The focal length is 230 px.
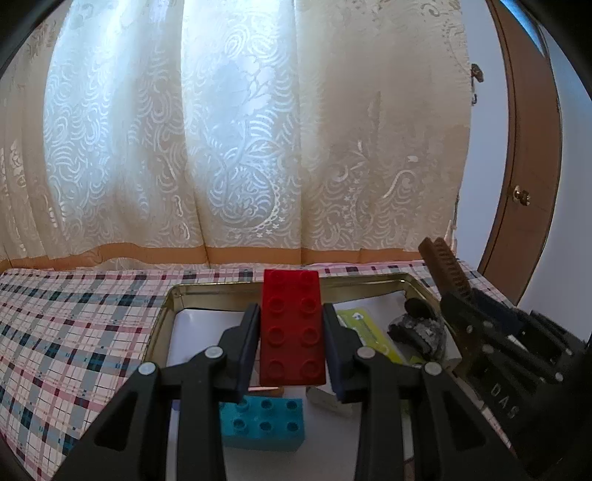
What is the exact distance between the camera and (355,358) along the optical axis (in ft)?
0.246

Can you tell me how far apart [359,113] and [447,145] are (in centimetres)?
17.3

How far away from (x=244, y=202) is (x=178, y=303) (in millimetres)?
157

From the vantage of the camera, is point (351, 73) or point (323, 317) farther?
point (351, 73)

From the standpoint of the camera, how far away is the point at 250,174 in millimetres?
275

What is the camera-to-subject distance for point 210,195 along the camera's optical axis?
290 millimetres

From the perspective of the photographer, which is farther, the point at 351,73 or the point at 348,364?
the point at 351,73

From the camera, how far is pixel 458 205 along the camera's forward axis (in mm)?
418

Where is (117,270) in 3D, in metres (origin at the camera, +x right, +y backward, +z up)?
(-0.287, -0.297, -0.029)

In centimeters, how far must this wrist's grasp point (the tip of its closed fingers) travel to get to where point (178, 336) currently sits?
13.9

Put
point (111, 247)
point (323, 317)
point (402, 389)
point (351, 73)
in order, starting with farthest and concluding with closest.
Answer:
point (111, 247) > point (351, 73) > point (323, 317) > point (402, 389)

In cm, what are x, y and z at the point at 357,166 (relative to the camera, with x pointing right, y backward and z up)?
(9.7, -29.3, 12.3)

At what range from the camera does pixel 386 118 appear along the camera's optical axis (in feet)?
0.835

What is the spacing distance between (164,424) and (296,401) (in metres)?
0.093

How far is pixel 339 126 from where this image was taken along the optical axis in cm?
26.6

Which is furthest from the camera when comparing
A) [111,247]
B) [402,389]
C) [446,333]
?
[111,247]

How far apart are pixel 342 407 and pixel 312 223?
10.06 inches

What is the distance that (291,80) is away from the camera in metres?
0.216

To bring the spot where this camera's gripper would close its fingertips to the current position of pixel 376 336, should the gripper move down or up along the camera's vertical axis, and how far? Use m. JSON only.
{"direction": "down", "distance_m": 0.032}

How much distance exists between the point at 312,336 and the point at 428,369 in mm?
56

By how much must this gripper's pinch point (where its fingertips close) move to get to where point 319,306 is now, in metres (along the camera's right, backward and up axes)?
(0.016, 0.019, 0.008)

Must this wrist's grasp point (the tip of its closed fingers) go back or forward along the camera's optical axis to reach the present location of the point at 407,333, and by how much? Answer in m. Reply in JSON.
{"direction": "forward", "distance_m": 0.058}

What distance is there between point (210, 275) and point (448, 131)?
45.1 cm

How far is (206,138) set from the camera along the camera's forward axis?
0.815ft

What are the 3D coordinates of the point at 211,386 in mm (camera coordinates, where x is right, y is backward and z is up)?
(-26, -63, -45)

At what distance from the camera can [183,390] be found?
0.187ft

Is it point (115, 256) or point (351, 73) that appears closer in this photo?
point (351, 73)
